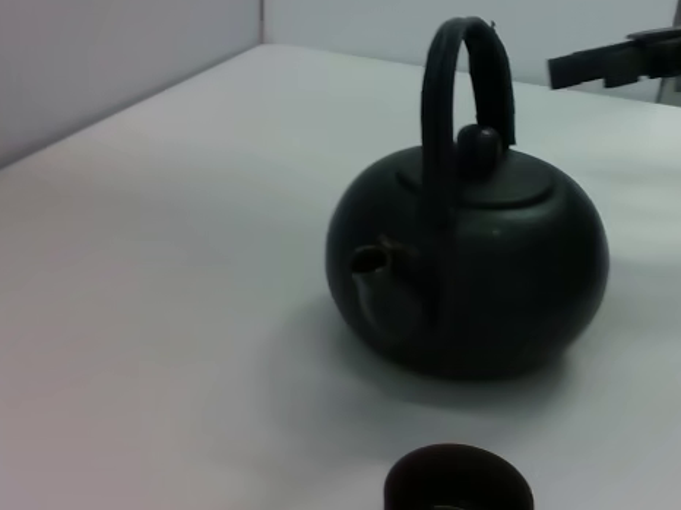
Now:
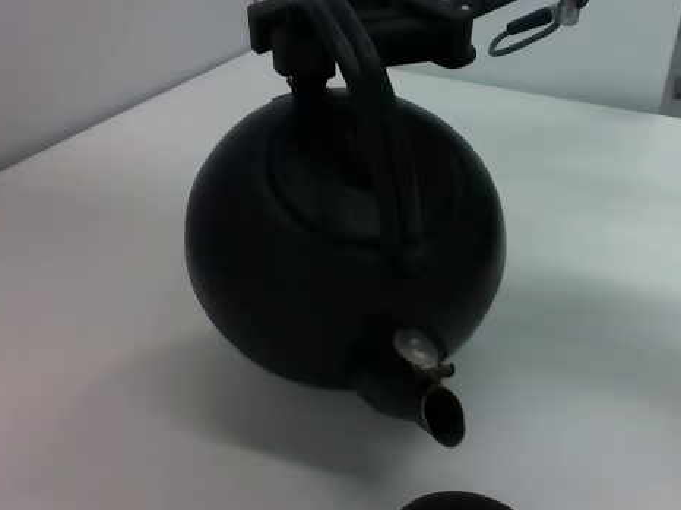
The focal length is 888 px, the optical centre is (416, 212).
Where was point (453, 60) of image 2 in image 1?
moved
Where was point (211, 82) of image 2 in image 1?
[216, 79]
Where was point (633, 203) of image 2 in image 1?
[627, 192]
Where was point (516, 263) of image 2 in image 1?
hidden
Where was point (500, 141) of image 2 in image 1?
hidden
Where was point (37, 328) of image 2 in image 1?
[52, 313]
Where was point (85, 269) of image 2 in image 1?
[97, 258]
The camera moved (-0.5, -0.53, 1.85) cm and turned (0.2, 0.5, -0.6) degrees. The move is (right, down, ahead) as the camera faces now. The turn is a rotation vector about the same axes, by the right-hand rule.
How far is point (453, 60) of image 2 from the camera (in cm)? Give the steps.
Same point in image 1: it moved, so can't triangulate
Estimated depth ≈ 34.8 cm
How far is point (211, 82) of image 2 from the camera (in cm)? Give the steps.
Same point in image 1: (216, 79)
Lens distortion: small
Corrected for the turn = (216, 79) rotated by (-0.2, -0.5, 0.6) degrees = (209, 80)
Shift in x = 209 − 211 = -2 px, too small to triangulate
Estimated depth ≈ 77.6 cm
